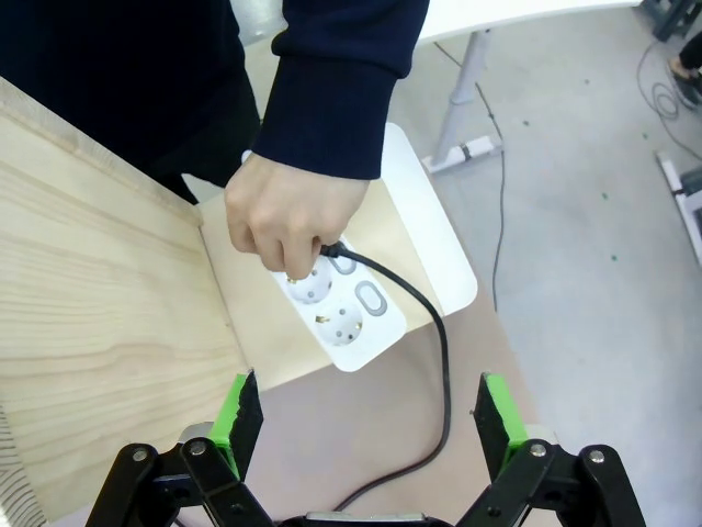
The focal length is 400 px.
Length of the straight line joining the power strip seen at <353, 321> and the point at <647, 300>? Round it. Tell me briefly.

My estimate is 1.5 m.

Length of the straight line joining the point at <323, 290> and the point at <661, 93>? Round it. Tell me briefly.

My estimate is 2.1 m.

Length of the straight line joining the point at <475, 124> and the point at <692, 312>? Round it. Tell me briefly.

My estimate is 1.2 m.

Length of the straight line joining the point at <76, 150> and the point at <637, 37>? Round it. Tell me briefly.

My estimate is 2.4 m.

